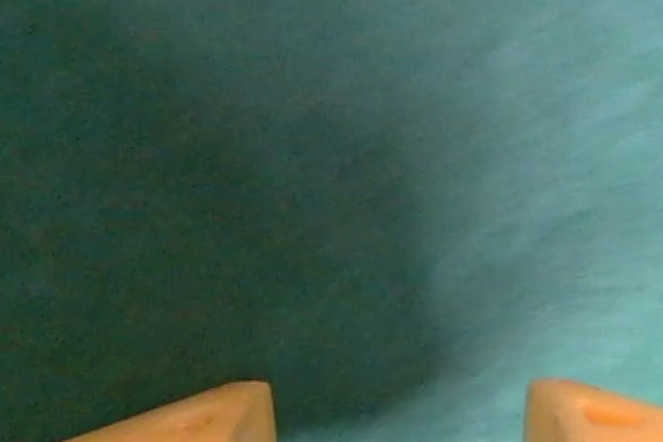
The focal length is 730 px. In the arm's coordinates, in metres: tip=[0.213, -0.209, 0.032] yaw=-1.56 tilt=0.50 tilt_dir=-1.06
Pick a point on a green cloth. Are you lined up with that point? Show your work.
Green cloth: pixel (390, 62)
Spot straight below the gripper: (352, 356)
Gap right in the picture ≈ 0.006 m
Gap up in the picture ≈ 0.044 m
Picture right, in the arm's axes = (cos(yaw), sin(yaw)) = (cos(-1.56), sin(-1.56)) = (0.011, -1.000)
Picture up, in the arm's axes = (-sin(yaw), cos(yaw)) = (1.000, 0.011)
Move = gap right × picture right + gap up × picture up = 0.006 × (0.011, -1.000) + 0.044 × (1.000, 0.011) = (0.044, -0.006) m
New position = tip + move = (0.213, -0.209) + (0.044, -0.006) = (0.257, -0.215) m
Distance to move = √(0.044² + (-0.006)²) = 0.044 m
Lined up (within 0.02 m)? 0.044 ≥ 0.02, so no
